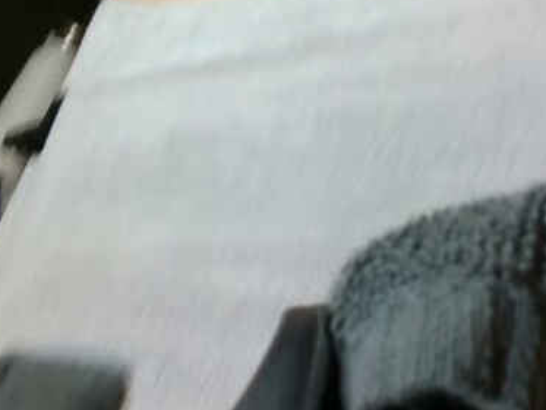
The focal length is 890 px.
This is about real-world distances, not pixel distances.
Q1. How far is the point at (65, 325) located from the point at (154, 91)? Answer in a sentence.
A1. The segment joining the point at (65, 325) and the point at (154, 91) has a length of 20 centimetres.

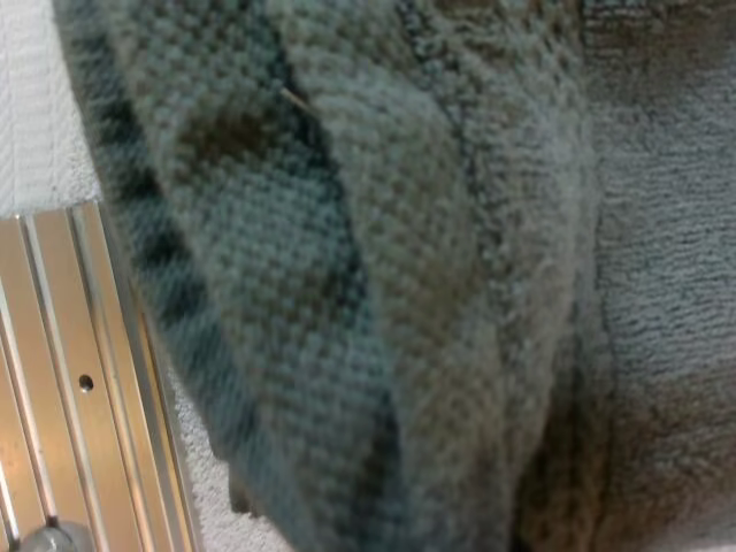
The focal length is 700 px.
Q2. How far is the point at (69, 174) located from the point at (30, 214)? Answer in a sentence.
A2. The segment joining the point at (69, 174) and the point at (30, 214) has a length of 2 centimetres.

